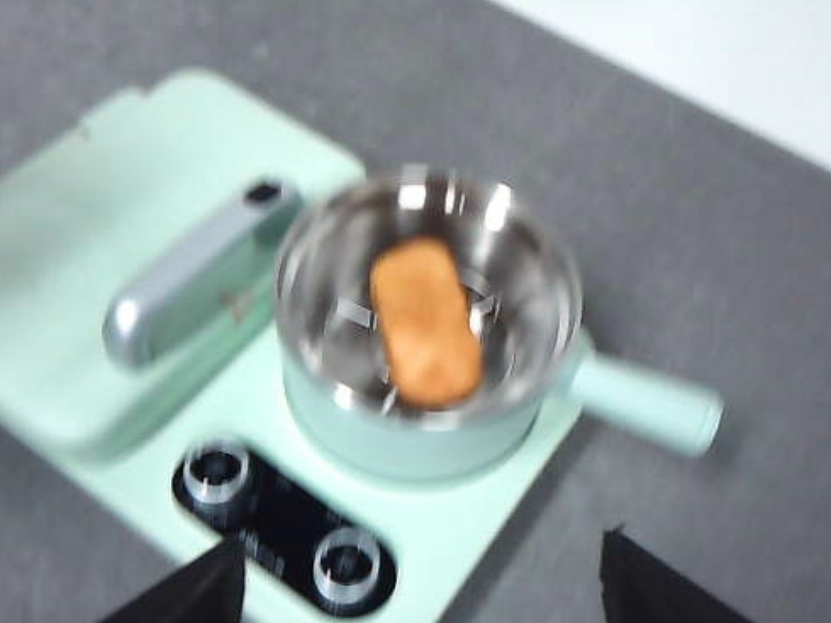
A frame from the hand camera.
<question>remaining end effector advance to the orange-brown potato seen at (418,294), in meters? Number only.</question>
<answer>0.27</answer>
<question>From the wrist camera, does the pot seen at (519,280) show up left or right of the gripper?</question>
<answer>right</answer>
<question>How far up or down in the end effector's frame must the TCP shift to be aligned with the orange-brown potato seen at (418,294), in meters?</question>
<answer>down: 0.03</answer>
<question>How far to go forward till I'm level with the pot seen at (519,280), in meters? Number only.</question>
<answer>0.31</answer>
